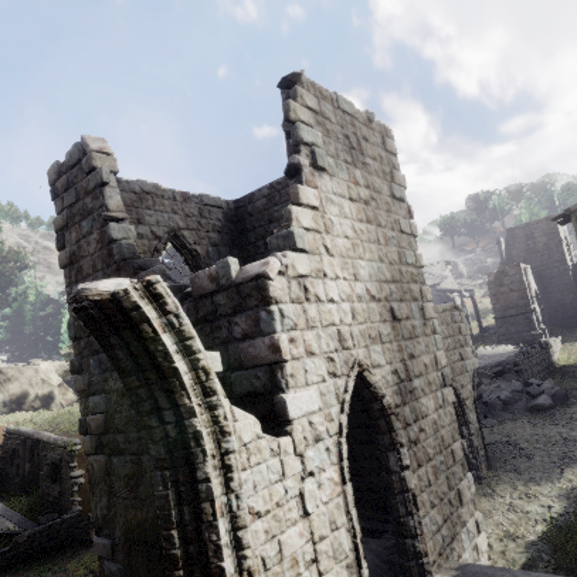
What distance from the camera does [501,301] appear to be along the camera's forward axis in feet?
115

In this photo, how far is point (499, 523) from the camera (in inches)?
470

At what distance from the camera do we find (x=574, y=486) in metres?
12.8

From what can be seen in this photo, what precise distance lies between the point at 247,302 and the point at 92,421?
5.10 m

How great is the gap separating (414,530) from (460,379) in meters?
7.41

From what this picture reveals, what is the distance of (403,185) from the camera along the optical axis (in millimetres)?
11420

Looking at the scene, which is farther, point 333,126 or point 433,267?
point 433,267

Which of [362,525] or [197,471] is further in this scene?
[362,525]

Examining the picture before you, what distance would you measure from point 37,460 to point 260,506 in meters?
17.9

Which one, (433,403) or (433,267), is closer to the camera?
(433,403)

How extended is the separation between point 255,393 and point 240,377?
14.2 inches

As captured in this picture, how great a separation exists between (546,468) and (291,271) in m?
12.4

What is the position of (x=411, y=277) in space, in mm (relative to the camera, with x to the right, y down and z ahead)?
(2887, -255, 10613)

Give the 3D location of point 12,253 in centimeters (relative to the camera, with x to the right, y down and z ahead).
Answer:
(-2770, -350, 4575)

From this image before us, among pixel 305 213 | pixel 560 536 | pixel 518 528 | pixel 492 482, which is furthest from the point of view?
pixel 492 482

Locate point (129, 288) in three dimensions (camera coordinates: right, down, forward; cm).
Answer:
(-163, 0, 465)

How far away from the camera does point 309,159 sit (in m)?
8.28

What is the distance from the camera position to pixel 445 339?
14.4 metres

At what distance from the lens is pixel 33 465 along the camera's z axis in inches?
759

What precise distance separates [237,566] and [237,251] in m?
10.6

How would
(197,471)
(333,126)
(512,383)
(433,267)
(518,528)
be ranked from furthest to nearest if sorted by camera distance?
(433,267), (512,383), (518,528), (333,126), (197,471)

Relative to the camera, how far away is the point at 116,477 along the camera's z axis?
8.99m

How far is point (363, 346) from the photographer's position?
8185mm
